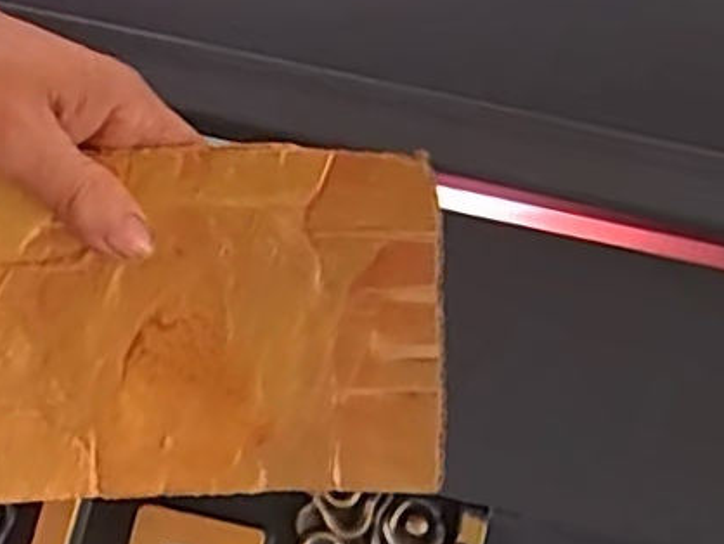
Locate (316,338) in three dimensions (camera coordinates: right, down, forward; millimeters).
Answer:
(-15, 22, 337)

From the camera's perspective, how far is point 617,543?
443mm

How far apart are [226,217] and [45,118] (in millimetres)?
65

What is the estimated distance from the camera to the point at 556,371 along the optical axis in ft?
1.49

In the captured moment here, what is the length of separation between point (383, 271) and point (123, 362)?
0.297 ft

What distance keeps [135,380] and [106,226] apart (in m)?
0.05

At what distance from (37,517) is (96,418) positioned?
11.5 centimetres

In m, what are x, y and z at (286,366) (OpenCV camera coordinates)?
(-0.025, 0.031, 0.338)

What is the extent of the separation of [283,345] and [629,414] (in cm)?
18.5

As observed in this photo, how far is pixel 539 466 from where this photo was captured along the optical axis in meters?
0.45

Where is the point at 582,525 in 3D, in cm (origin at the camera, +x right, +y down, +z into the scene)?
(9.3, 10.7, 44.4)

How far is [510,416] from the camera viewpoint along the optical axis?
452mm

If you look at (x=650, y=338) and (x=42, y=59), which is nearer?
(x=42, y=59)

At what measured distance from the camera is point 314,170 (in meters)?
0.33

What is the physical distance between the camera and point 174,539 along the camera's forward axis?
1.392ft

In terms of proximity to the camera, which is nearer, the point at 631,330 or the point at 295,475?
the point at 295,475

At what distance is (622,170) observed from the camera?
0.44 m

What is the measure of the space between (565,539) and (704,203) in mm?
154

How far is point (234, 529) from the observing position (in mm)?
425

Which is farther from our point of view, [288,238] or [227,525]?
[227,525]

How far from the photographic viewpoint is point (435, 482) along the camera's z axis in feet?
1.07
